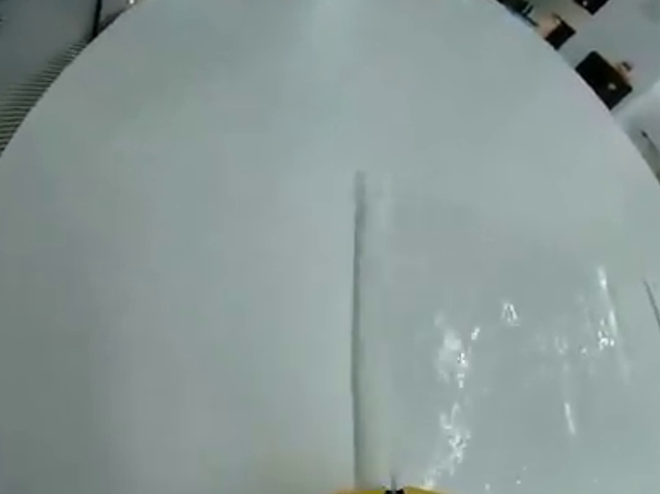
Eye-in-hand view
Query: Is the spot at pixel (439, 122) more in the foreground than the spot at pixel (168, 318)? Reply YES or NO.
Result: NO.
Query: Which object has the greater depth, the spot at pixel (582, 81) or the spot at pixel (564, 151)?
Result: The spot at pixel (582, 81).
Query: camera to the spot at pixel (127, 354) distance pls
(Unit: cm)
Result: About 11.2 centimeters.
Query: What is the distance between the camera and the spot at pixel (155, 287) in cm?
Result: About 13.0 centimeters.
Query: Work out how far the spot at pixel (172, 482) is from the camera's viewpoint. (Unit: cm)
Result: About 9.3 centimeters.
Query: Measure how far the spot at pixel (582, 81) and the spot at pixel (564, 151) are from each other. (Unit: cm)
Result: About 90.7 centimeters.
